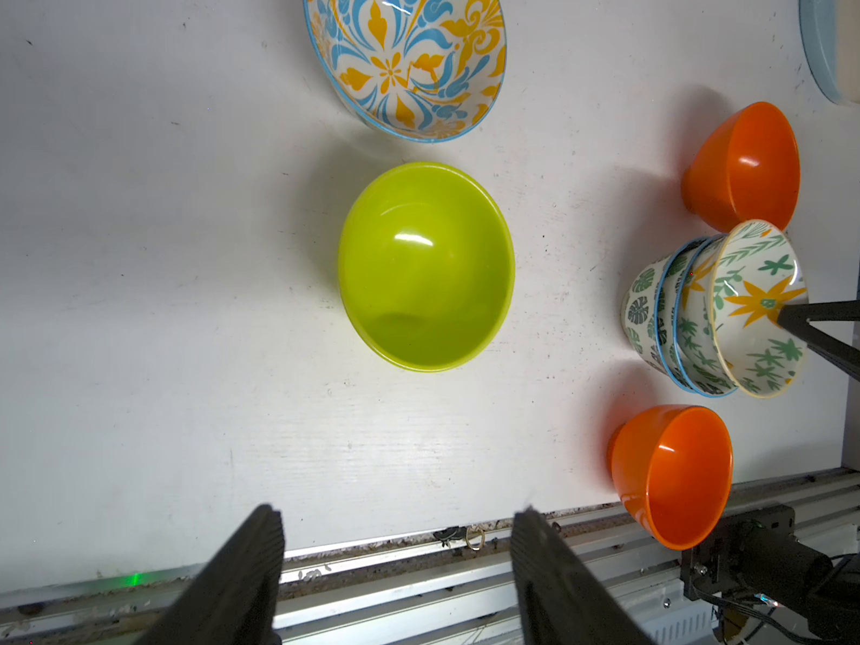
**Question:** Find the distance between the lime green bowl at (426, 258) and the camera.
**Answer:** 253 millimeters

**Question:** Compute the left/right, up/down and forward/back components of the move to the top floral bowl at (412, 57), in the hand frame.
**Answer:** right 8 millimeters, then up 125 millimeters, then forward 239 millimeters

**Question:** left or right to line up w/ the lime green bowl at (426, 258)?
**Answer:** right

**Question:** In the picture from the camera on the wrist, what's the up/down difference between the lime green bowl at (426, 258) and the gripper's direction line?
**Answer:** up 9 millimeters

